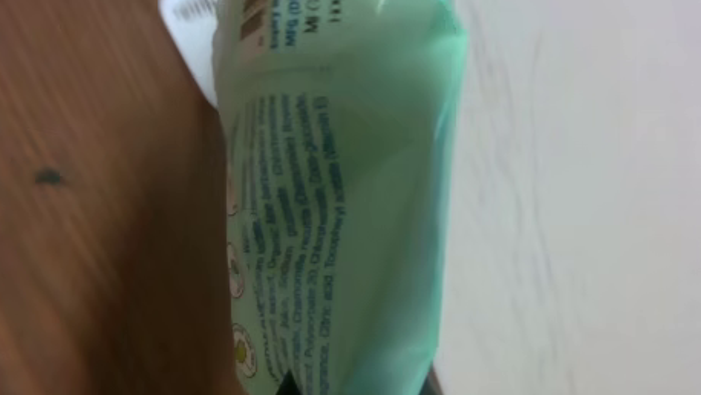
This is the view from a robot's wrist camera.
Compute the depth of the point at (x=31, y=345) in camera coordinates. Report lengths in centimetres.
25.0 centimetres

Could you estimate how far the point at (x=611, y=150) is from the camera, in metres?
0.376 metres

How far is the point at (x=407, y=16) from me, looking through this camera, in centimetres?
7.0 centimetres

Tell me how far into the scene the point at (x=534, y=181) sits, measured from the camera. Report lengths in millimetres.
420 millimetres

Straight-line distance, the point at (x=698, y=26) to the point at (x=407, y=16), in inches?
13.2 inches

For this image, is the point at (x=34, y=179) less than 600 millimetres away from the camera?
Yes

